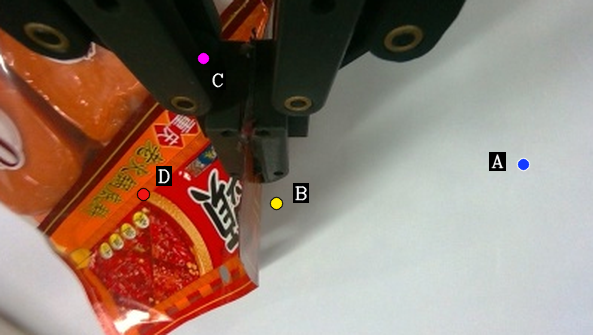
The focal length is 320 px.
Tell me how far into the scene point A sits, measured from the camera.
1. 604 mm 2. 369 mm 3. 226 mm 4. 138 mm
4. 138 mm

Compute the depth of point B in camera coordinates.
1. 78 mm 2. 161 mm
2. 161 mm

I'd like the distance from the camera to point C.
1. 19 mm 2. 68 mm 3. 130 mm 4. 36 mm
2. 68 mm

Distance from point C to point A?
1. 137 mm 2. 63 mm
1. 137 mm

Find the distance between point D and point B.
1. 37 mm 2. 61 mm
2. 61 mm

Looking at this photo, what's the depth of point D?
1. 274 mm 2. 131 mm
2. 131 mm

